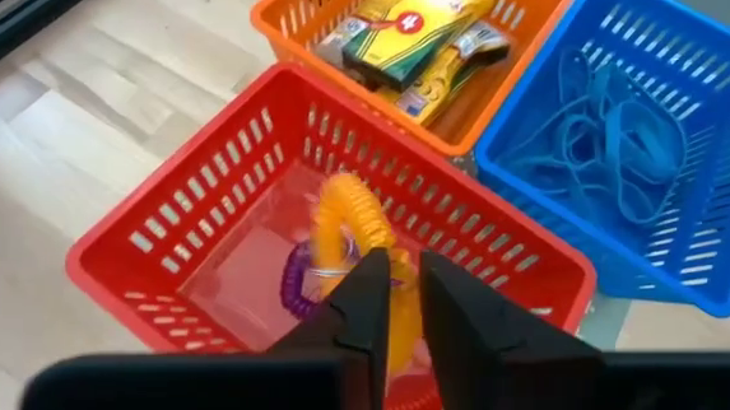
What's the camera depth reading for the red basket at x=205, y=245? -> approximately 18.6 centimeters
At which pixel can you see an orange basket, and how far away, in cm? -> x=384, y=21, 21.2 centimeters
Could you estimate how far pixel x=642, y=82 is from the camera? -> approximately 24.3 centimeters
